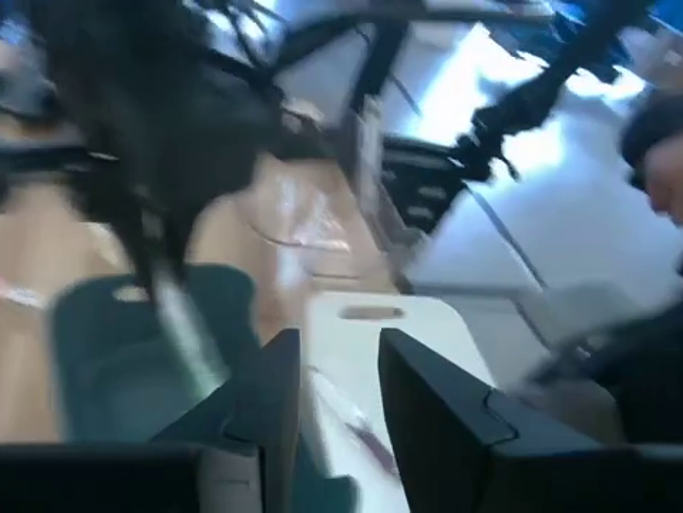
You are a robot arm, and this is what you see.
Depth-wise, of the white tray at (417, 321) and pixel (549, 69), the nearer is the white tray at (417, 321).
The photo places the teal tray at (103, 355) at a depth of 332 mm.
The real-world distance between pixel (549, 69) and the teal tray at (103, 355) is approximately 651 mm.
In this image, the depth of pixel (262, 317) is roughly 425 mm.
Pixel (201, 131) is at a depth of 152 mm.
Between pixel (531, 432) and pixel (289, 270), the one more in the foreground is pixel (531, 432).
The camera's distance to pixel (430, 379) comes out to 78 mm.
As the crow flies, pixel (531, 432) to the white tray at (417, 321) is 352 mm.
